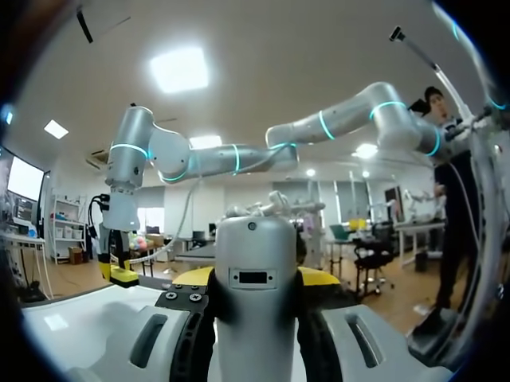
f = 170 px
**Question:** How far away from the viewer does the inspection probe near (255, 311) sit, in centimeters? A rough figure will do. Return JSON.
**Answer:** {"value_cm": 7}

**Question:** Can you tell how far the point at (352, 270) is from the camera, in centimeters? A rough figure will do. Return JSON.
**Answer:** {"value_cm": 242}

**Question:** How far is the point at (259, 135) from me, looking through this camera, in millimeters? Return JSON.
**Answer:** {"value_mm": 3011}

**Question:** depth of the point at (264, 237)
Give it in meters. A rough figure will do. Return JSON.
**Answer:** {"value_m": 0.08}

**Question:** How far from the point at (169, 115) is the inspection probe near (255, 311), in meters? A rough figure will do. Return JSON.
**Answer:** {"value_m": 2.79}

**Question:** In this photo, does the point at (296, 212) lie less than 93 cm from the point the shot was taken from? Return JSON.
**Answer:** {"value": false}

